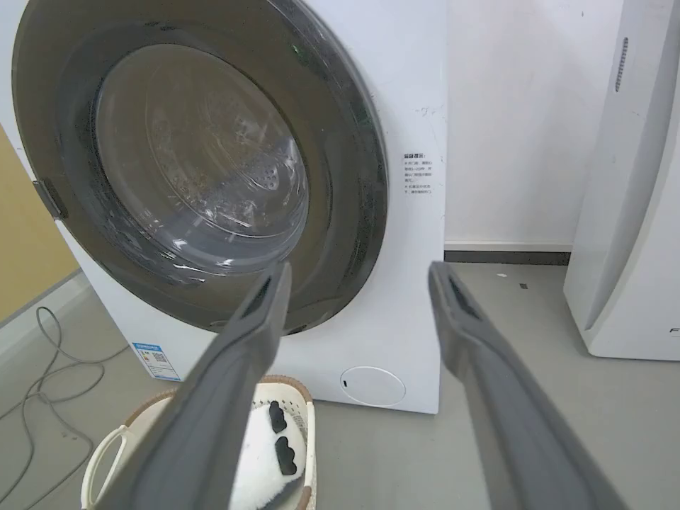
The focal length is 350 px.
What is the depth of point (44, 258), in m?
1.023
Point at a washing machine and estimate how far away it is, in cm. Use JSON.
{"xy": [223, 125], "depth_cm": 43.4}
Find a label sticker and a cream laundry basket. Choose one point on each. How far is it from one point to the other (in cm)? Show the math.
Label sticker: at (418, 163), depth ≈ 36.9 cm
Cream laundry basket: at (280, 388), depth ≈ 55.9 cm
Difference across the image ≈ 36.7 cm
Depth difference = 55.9 − 36.9 = 19.0 cm
Distance = √(difference across the image² + depth difference²) = √(36.7² + 19.0²) = 41.3 cm
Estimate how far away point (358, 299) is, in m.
0.494
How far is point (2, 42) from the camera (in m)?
0.404
